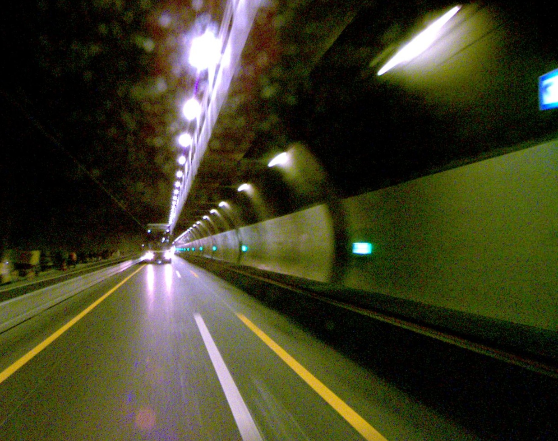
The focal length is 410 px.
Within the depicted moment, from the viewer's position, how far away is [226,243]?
43.3 meters

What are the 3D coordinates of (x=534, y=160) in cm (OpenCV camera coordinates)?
(390, -93, 812)

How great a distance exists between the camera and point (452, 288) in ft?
33.2

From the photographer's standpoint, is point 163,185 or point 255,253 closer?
point 255,253

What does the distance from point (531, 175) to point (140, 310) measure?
27.6 ft

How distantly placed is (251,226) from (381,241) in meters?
17.2

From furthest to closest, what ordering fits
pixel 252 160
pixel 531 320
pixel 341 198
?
1. pixel 252 160
2. pixel 341 198
3. pixel 531 320

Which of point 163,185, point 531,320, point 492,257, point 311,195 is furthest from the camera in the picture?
point 163,185

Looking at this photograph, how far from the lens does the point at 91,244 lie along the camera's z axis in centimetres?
5158

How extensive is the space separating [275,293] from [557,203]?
8049mm

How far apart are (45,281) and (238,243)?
63.2 ft

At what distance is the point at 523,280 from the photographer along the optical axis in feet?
27.9

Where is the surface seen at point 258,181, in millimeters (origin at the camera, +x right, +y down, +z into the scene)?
(-1296, -2009, 22068)

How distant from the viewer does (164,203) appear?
56666 mm

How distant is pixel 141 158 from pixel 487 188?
78.4ft

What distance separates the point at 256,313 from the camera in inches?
393

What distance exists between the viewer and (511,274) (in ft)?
28.7

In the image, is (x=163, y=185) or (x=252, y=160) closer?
(x=252, y=160)

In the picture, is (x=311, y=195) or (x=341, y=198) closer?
(x=341, y=198)

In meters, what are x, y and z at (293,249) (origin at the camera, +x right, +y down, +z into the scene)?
(0.48, 1.47, 21.37)

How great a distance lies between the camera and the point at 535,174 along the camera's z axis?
8.20m

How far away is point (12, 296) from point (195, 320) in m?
8.59

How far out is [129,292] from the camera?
573 inches
